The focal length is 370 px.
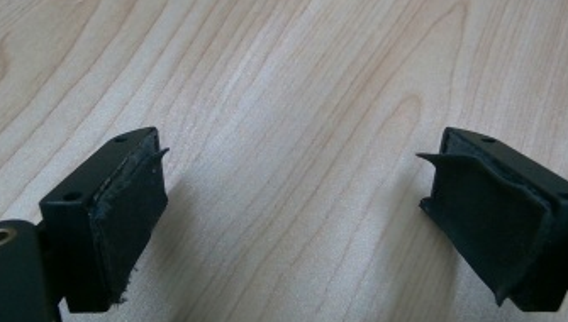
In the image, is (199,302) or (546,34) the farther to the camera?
(546,34)

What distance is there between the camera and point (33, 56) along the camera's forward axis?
12.3 cm

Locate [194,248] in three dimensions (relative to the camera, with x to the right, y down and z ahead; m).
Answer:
(-0.024, 0.024, 0.099)

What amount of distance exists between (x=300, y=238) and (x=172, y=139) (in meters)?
0.049

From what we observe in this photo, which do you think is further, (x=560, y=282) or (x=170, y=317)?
(x=170, y=317)

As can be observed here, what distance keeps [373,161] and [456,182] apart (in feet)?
0.097

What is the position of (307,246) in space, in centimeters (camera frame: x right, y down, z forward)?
(0.6, 2.3, 10.0)

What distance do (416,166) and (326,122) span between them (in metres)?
0.030

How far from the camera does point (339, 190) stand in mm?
106

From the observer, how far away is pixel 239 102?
0.117 metres

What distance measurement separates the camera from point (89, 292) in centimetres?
6.3

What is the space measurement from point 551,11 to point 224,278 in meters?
0.148

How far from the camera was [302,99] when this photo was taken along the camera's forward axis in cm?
11.8

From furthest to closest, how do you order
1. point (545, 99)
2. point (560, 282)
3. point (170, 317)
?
1. point (545, 99)
2. point (170, 317)
3. point (560, 282)

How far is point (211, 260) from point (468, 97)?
9.5 centimetres

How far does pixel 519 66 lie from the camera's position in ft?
0.413

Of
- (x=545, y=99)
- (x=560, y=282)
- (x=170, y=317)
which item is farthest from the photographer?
(x=545, y=99)

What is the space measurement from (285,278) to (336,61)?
72mm

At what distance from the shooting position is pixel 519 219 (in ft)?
0.223

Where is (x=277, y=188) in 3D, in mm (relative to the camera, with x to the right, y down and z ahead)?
(-2, 8, 106)

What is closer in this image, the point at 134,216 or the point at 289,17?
the point at 134,216

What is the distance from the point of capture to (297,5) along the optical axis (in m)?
0.134

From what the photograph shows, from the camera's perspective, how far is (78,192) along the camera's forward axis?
0.200 ft
